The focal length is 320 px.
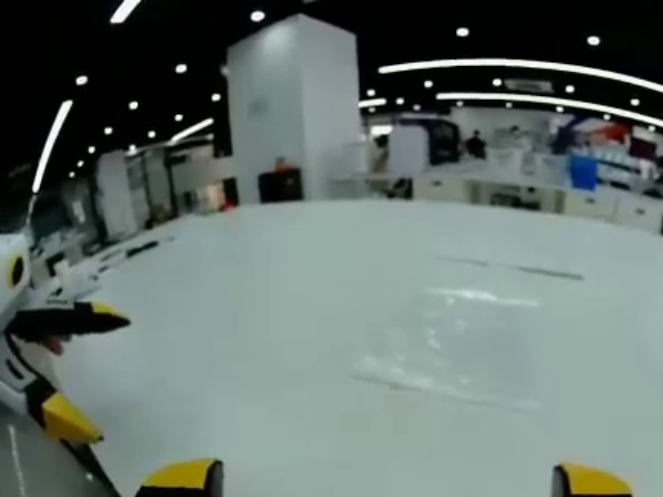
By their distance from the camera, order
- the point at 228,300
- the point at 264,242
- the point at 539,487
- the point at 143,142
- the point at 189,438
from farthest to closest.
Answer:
1. the point at 143,142
2. the point at 264,242
3. the point at 228,300
4. the point at 189,438
5. the point at 539,487

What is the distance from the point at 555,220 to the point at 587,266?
0.414m

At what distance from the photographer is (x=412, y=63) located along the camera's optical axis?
440.0 centimetres

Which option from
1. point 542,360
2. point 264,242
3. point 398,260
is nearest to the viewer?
point 542,360

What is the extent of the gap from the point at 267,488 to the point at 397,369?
16.3 centimetres

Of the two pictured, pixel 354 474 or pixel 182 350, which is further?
pixel 182 350

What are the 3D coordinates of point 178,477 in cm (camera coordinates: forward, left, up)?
(7.5, 5.3, -6.8)

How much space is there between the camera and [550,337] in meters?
0.290

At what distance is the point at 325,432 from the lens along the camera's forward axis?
220mm

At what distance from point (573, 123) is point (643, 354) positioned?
5.536 meters

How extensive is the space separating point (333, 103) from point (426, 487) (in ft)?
10.099

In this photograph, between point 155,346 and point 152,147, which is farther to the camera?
point 152,147

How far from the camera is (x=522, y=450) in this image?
0.167 metres

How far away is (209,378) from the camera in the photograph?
300mm

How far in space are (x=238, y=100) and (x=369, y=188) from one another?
162.1 cm

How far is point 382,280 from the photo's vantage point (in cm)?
48.2

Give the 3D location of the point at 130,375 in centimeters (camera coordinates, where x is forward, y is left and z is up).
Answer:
(31.2, 24.7, -13.4)

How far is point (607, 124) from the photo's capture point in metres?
3.553

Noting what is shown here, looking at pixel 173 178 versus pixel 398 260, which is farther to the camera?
pixel 173 178

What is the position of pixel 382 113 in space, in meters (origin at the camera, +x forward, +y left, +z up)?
(5.411, -0.805, 2.442)

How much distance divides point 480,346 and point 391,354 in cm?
9.5

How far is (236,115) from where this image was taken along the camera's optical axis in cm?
297.9

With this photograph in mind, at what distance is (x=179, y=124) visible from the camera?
4.575 m
